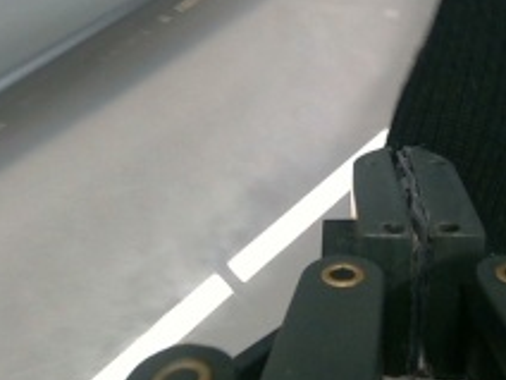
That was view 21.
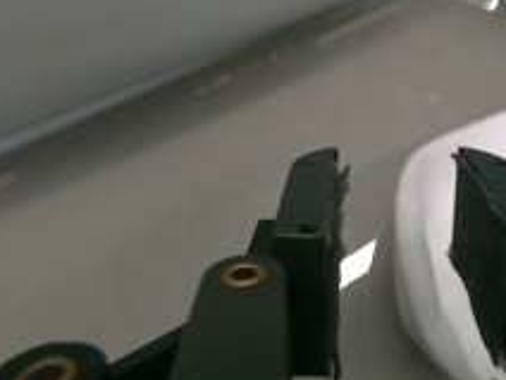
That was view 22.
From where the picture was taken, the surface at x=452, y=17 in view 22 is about 18.8 centimeters away.
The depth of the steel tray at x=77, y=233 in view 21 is 13.3 centimeters.
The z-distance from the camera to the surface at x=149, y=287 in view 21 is 12.6 centimeters.
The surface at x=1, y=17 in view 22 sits 13.2 centimeters from the camera.
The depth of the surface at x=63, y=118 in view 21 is 14.7 centimeters.
